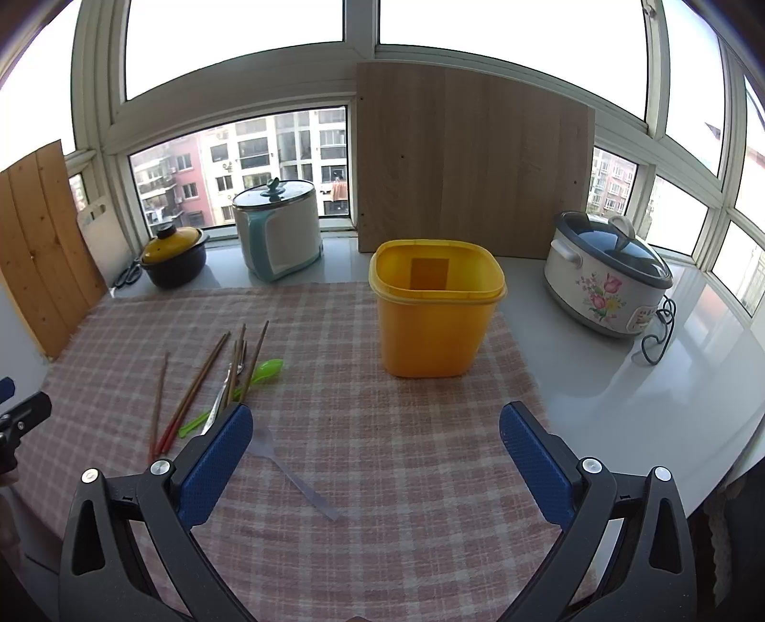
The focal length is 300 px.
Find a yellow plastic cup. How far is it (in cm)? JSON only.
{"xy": [439, 292], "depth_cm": 26.8}
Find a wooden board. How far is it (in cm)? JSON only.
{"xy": [471, 156], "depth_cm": 50.6}
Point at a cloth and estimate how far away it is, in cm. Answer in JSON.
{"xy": [442, 532], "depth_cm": 22.1}
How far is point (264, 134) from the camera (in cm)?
55.9
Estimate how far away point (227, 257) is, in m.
0.619
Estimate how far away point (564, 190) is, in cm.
52.9
